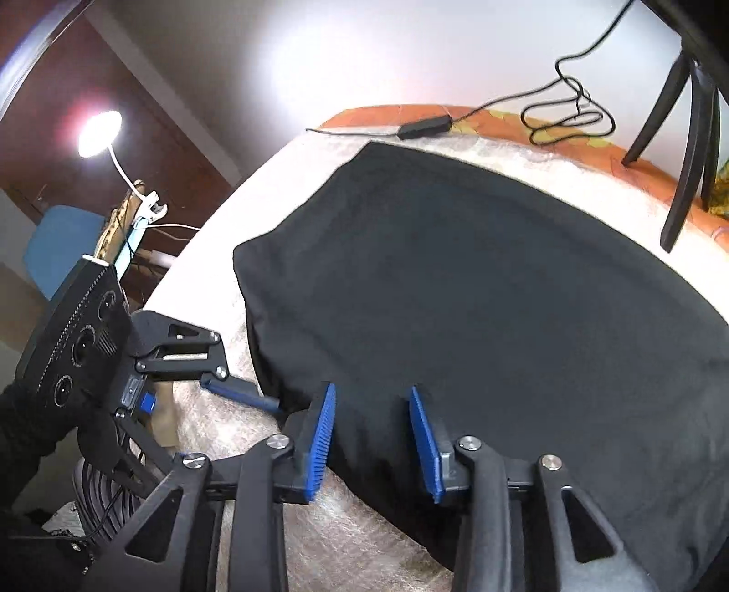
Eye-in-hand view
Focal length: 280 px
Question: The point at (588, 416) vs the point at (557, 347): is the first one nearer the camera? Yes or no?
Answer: Yes.

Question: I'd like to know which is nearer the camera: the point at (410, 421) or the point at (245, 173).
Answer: point at (410, 421)

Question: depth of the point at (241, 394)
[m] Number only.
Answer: 0.151

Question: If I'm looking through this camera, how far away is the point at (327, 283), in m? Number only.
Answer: 0.182

